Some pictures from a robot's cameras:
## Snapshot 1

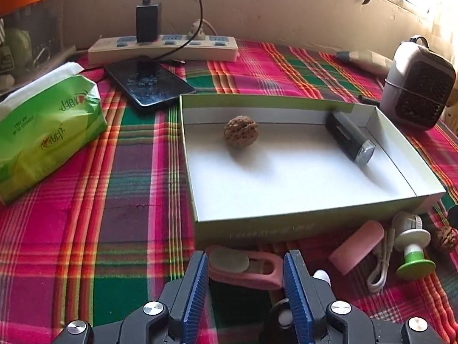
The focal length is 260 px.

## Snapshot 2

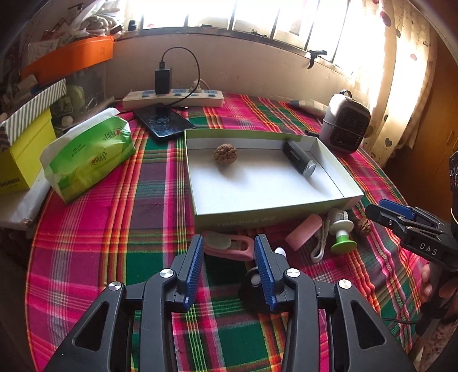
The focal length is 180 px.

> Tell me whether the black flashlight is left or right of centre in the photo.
Right
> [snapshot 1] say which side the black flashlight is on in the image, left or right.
Right
